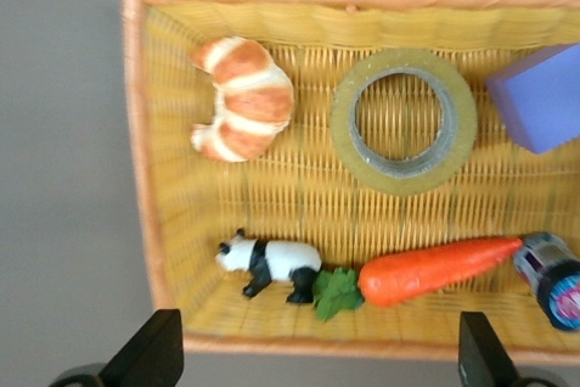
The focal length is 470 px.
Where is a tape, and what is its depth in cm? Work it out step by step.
Location: (415, 174)
Opposite edges: (403, 49), (403, 195)
Apparent size = 195 - 49 = 146 px
True size: about 11.1 cm
Depth = focal length * true size / apparent size = 470 * 11.1 / 146 = 35.7 cm
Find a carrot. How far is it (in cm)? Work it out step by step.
Location: (397, 278)
Opposite edges: (360, 289), (513, 238)
Apparent size = sqrt((513 - 360)^2 + (289 - 238)^2) = 161 px
True size: about 13.9 cm
Depth = focal length * true size / apparent size = 470 * 13.9 / 161 = 40.6 cm
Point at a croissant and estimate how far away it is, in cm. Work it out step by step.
Location: (253, 100)
Opposite edges: (241, 161), (243, 39)
Apparent size = sqrt((243 - 241)^2 + (161 - 39)^2) = 122 px
True size: about 9.4 cm
Depth = focal length * true size / apparent size = 470 * 9.4 / 122 = 36.2 cm
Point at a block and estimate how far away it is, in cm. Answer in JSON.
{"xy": [547, 95], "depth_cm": 33.3}
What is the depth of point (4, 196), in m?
0.428
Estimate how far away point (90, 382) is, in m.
0.109
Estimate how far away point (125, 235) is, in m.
0.434
